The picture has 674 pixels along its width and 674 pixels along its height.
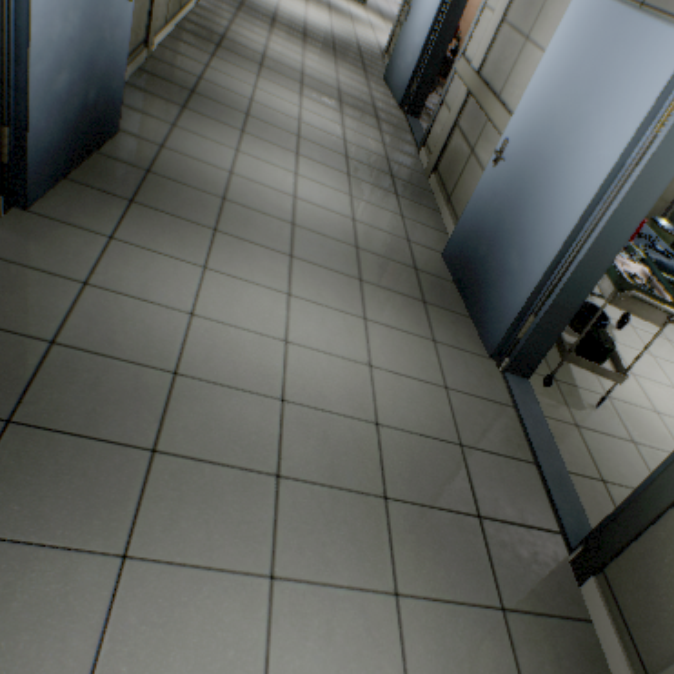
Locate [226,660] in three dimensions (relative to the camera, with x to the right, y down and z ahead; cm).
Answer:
(-35, 103, 176)

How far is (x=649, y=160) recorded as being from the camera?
311cm

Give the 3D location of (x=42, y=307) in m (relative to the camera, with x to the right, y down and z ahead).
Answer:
(-1.30, -0.10, 2.84)

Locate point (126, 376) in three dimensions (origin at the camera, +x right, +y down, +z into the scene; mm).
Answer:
(-899, 196, 2659)

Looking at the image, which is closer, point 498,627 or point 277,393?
point 498,627

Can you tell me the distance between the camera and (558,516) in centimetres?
285

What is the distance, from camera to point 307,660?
1832 mm

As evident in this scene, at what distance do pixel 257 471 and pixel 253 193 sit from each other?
2.78 meters

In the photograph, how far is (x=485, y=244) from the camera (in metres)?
4.39

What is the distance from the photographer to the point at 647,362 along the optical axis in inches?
200

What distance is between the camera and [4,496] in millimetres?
2007

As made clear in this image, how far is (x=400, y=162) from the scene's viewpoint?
6.92 meters

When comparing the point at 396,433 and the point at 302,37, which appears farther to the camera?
the point at 302,37

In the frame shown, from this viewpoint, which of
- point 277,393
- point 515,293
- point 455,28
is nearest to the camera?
point 277,393

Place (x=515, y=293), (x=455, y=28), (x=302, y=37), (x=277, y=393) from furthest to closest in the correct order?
(x=302, y=37), (x=455, y=28), (x=515, y=293), (x=277, y=393)

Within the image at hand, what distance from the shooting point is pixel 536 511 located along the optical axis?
2.85m

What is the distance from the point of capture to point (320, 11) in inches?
509

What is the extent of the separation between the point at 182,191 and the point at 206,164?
602 millimetres

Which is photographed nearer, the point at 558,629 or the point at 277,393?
the point at 558,629

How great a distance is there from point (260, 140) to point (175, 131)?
85 cm

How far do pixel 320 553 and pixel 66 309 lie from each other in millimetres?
1640

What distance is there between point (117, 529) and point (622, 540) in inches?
81.1

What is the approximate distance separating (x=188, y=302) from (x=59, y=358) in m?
0.81
